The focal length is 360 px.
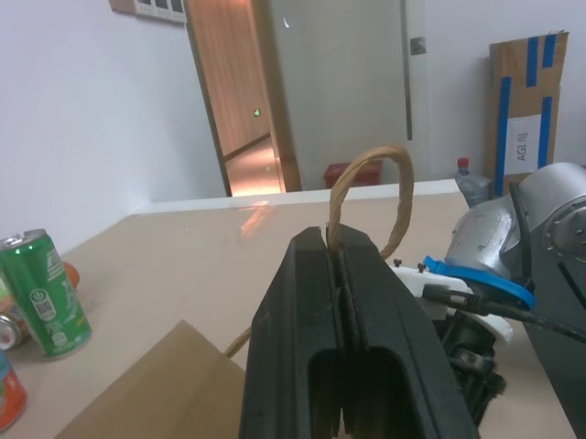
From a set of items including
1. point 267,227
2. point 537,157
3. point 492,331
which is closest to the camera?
point 492,331

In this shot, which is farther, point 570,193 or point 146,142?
point 146,142

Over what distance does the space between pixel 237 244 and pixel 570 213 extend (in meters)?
0.47

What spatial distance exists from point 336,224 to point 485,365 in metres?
0.20

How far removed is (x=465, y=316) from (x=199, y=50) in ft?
4.02

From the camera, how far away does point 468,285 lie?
25.3 centimetres

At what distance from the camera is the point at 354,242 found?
0.08 metres

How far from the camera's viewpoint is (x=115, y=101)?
0.86 m

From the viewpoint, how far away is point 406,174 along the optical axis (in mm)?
90

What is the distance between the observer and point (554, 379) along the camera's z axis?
27.0 cm

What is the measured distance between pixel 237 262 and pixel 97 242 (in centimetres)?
39.0

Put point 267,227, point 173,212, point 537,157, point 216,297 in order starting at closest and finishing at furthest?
point 216,297 → point 267,227 → point 173,212 → point 537,157

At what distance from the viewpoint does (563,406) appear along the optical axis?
0.25 m

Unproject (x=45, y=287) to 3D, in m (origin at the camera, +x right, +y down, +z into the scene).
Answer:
(-0.266, 0.072, 0.386)

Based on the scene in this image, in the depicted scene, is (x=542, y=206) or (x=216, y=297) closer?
(x=542, y=206)

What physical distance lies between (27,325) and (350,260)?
456mm

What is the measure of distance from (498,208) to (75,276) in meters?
0.56

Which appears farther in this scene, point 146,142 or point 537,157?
point 537,157

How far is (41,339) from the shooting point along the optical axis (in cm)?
39.4

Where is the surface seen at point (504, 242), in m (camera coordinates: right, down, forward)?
(0.159, 0.016, 0.269)

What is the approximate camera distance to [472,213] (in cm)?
30.9

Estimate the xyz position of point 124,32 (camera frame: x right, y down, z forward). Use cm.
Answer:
(-41.9, -47.2, 89.3)

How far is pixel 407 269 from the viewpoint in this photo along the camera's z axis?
0.833ft
